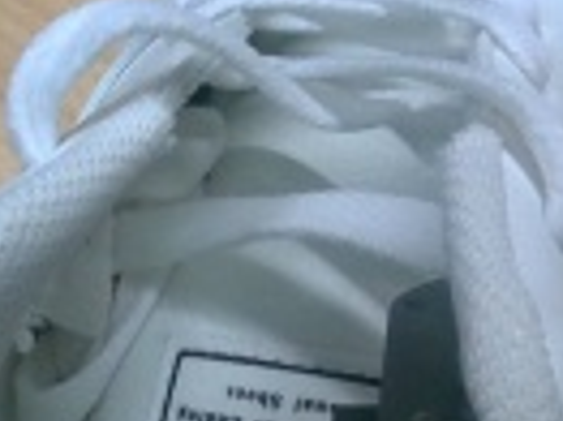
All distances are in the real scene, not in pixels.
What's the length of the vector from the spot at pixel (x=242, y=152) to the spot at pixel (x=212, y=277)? I get 1.8 cm.
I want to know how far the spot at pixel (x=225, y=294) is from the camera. I'd say 11.3 cm.
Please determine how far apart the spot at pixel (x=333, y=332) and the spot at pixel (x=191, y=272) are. roughly 1.8 cm
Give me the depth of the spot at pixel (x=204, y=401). The camera is 10.7 cm from the spot at pixel (x=204, y=401).
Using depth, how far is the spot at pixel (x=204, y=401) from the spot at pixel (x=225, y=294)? approx 1.3 cm
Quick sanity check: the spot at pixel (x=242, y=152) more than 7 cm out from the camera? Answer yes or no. Yes.
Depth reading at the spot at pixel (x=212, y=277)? Maybe 11.3 cm.
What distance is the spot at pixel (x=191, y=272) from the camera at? The depth is 11.4 cm.
